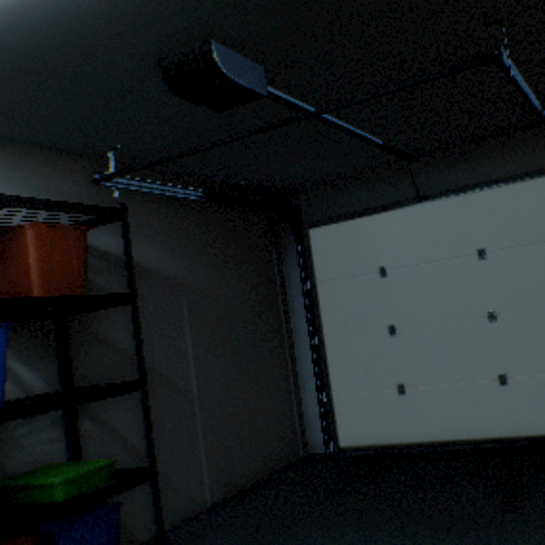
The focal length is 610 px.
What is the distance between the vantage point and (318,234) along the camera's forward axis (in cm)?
569

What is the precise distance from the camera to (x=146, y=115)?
3569mm

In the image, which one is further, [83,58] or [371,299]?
[371,299]

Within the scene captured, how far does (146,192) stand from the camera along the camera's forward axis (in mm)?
4268

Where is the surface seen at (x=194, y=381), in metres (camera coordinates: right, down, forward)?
(-0.53, 0.79, 4.70)

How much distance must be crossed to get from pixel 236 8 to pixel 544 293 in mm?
3314

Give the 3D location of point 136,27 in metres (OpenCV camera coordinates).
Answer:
(-0.52, -0.99, 2.58)

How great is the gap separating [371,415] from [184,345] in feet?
5.99

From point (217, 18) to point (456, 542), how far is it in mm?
2684

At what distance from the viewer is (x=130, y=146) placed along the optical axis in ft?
13.4

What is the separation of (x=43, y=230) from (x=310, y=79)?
1.53 m

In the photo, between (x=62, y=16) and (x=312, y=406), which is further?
(x=312, y=406)

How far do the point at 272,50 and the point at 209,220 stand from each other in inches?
94.8

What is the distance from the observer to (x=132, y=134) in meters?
3.87

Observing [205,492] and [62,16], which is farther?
[205,492]

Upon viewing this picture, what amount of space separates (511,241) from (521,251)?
0.11 metres

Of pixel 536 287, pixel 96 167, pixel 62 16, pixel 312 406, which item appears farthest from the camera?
pixel 312 406

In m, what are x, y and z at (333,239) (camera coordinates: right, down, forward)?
(0.59, -0.31, 5.60)

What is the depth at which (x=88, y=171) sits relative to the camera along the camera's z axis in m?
4.23

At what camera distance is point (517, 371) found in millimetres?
4666

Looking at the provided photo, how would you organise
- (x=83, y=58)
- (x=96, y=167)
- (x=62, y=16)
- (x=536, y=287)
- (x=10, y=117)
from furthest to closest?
(x=536, y=287) > (x=96, y=167) > (x=10, y=117) > (x=83, y=58) > (x=62, y=16)

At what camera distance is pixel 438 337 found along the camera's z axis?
5.04 metres

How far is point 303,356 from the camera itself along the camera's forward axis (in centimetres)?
582
